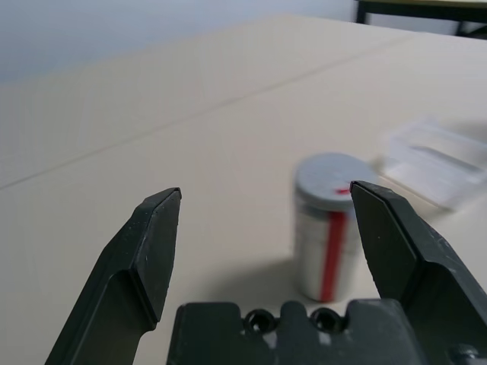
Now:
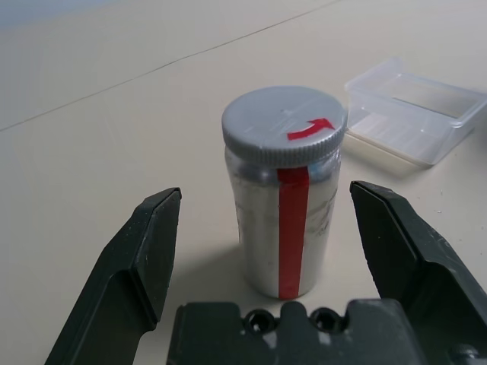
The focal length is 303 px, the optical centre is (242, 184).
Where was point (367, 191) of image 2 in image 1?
on the gripper
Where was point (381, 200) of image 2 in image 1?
on the gripper
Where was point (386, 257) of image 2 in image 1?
on the gripper
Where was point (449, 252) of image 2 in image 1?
on the gripper
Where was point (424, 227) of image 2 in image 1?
on the gripper
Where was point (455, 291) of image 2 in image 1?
on the gripper
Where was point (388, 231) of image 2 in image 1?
on the gripper
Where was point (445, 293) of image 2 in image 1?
on the gripper
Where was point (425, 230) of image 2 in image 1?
on the gripper
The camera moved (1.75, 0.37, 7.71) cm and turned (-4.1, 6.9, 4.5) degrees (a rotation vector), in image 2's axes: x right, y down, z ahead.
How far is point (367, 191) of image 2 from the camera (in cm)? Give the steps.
Match in image 1: it moves with the camera, so can't triangulate
Depth ≈ 10.9 cm
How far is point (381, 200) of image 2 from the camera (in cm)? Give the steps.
Match in image 1: it moves with the camera, so can't triangulate
Depth ≈ 9.9 cm
